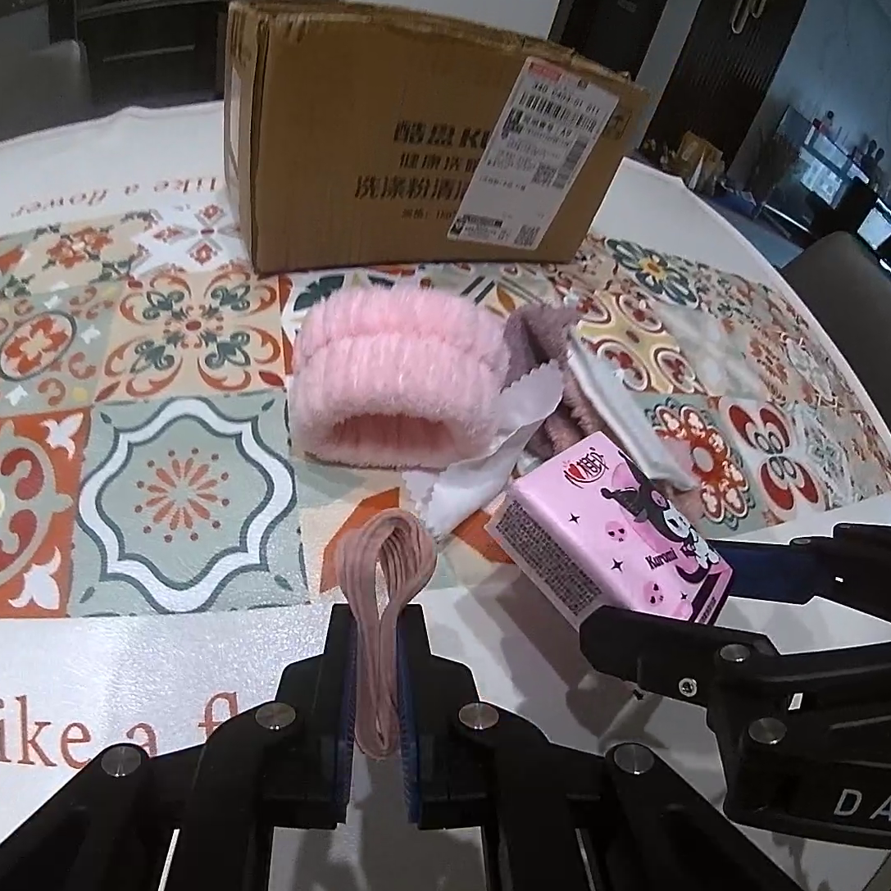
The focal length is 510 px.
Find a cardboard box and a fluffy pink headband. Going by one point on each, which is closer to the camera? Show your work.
Cardboard box: pixel (388, 136), depth: about 20.3 cm
Fluffy pink headband: pixel (397, 372), depth: about 16.0 cm
Depths: 16.0 < 20.3
Closer to the camera: fluffy pink headband
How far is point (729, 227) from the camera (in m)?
0.512
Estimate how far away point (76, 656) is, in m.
0.148
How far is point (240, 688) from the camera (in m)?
0.154
